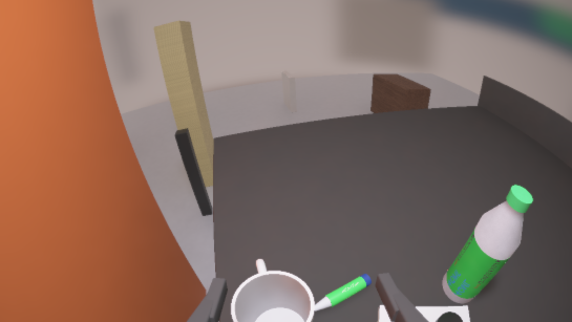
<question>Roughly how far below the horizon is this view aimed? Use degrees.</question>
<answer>33 deg</answer>
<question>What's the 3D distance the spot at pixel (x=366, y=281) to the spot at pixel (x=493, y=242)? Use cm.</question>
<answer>17.1 centimetres</answer>
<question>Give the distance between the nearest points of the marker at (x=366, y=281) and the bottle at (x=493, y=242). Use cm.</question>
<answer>11.4 centimetres</answer>
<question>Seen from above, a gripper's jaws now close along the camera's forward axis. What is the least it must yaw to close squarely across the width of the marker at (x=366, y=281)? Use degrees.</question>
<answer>26 deg</answer>
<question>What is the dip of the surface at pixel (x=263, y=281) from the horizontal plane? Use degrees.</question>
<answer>89 deg</answer>
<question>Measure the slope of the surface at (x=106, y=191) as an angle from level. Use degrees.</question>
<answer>90 deg</answer>
